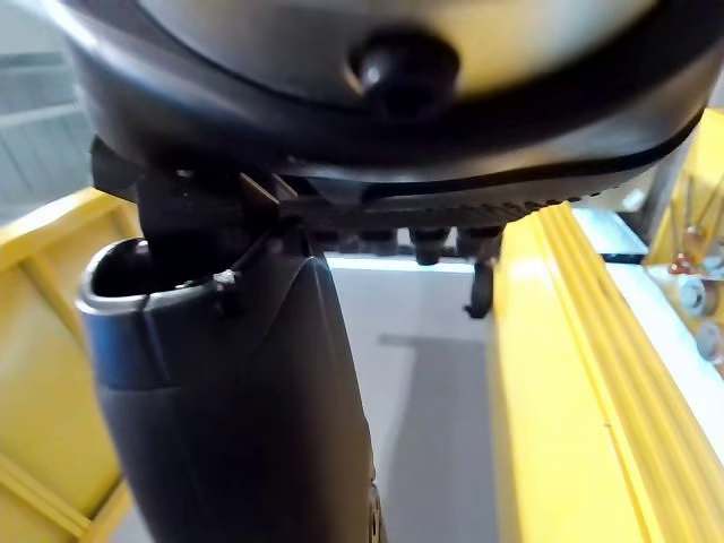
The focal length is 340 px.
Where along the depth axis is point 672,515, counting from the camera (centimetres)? 12.5 centimetres
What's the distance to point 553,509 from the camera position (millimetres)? 218 millimetres
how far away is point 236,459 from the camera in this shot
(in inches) 2.2 inches
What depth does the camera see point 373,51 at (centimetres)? 4.6 centimetres
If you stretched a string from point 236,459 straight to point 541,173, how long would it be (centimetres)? 7.1 centimetres
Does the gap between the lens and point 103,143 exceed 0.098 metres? no
